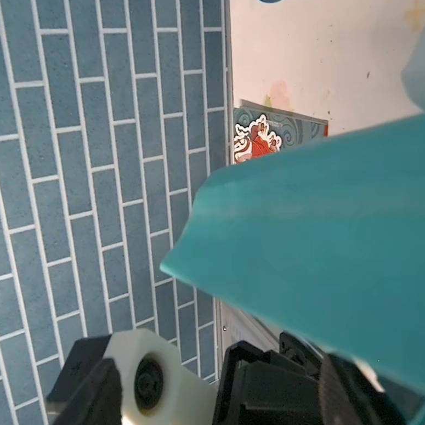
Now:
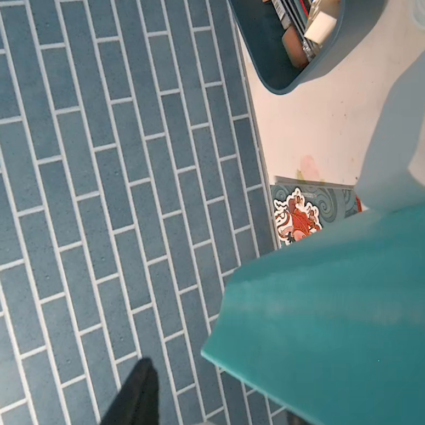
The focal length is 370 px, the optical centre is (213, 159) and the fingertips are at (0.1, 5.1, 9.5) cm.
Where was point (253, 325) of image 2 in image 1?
[224, 231]
